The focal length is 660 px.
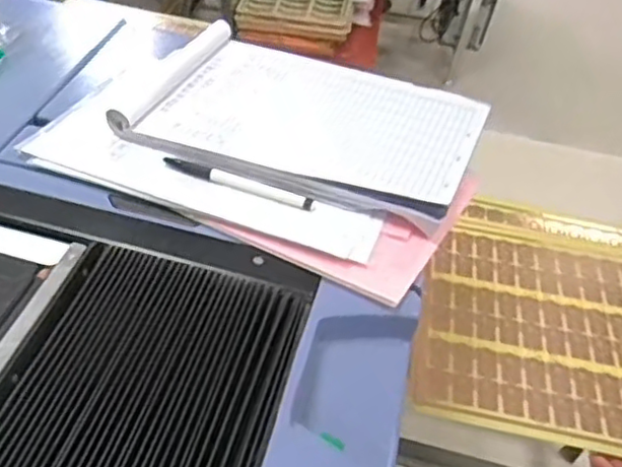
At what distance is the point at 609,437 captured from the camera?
695 millimetres

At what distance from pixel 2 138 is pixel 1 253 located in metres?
0.155

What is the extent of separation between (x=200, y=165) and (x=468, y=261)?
43.9 cm

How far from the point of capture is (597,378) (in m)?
0.755

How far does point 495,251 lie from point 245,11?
4.642 feet

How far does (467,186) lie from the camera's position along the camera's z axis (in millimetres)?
627

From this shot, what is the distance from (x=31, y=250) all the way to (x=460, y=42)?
7.643ft

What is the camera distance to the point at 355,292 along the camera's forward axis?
49.0 centimetres

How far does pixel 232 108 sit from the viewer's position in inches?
25.57

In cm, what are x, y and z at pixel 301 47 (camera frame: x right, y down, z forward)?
(-4.8, -51.9, 206.4)

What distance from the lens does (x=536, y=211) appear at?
996mm

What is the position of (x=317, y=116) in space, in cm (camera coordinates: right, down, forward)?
(-0.1, -10.4, 65.8)

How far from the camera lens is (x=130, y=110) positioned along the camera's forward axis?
24.51 inches

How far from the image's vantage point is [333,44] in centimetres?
210.5

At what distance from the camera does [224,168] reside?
0.566m

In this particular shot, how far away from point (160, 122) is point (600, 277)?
58.8cm

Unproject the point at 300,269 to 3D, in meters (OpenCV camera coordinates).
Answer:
(-0.011, 0.030, 0.502)

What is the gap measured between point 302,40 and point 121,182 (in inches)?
63.02
